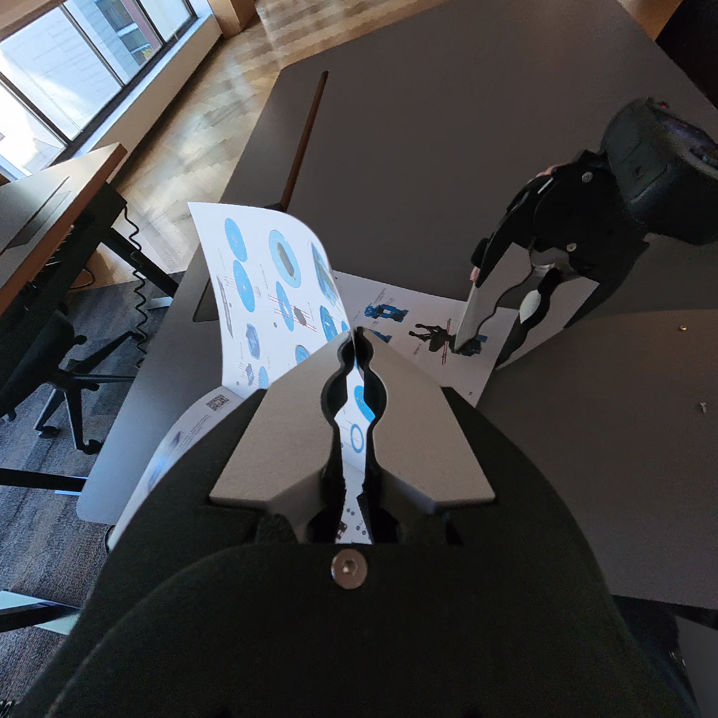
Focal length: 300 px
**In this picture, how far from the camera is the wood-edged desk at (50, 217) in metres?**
0.931 m.

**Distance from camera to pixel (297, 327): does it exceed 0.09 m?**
Yes.

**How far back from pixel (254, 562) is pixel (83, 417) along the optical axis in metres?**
1.510 m.

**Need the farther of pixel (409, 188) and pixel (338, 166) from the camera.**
Pixel (338, 166).

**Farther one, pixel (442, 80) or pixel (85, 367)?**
Pixel (85, 367).

